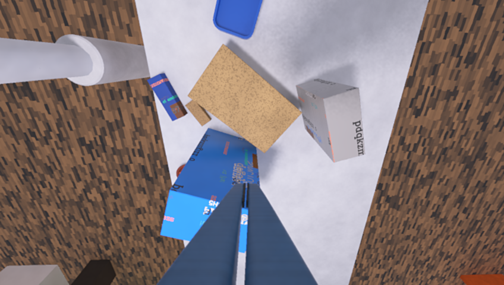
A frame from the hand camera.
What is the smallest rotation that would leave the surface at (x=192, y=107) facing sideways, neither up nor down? 90°
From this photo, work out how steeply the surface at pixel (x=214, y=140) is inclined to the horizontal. 90°
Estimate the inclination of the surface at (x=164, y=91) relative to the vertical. 90°
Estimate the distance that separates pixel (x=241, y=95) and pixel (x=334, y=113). 6.5 inches
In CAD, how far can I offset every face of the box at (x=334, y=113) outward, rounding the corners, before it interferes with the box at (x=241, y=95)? 0.4 inches
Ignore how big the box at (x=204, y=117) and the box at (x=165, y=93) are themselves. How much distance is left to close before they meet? 0.3 inches
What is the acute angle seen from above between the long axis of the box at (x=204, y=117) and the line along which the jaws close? 56°
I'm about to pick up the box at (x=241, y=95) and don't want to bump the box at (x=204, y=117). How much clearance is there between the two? 0.5 inches
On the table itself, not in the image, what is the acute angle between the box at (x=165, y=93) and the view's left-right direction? 67°
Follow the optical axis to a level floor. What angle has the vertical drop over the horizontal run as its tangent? 67°
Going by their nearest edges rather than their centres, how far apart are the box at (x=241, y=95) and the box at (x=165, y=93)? 1.5 inches
